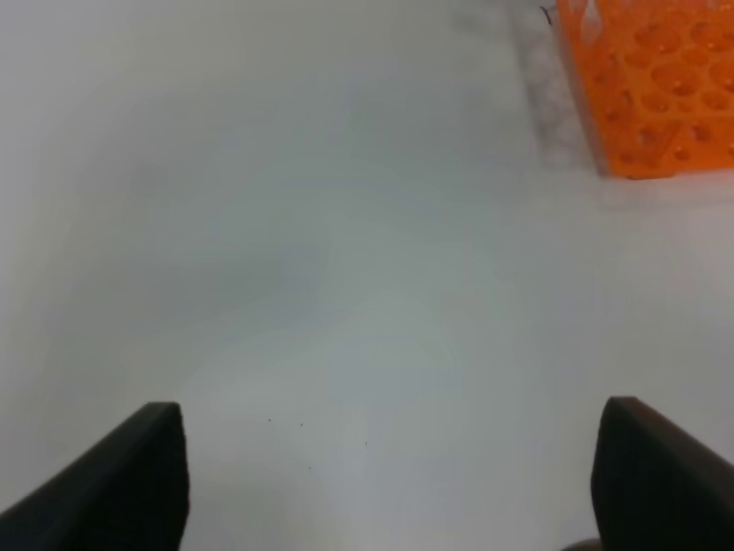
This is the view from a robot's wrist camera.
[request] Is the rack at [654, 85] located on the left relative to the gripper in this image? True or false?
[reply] False
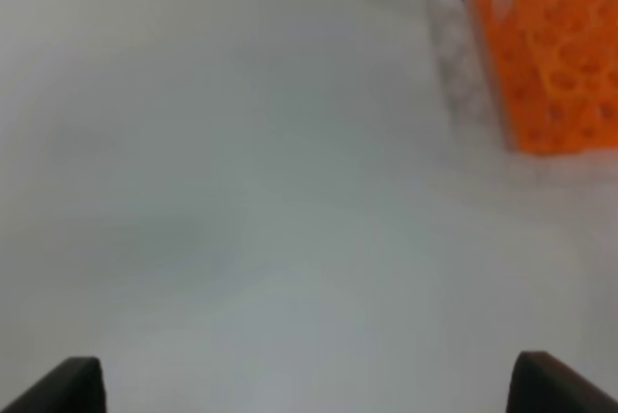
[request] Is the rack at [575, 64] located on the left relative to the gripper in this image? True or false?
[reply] False
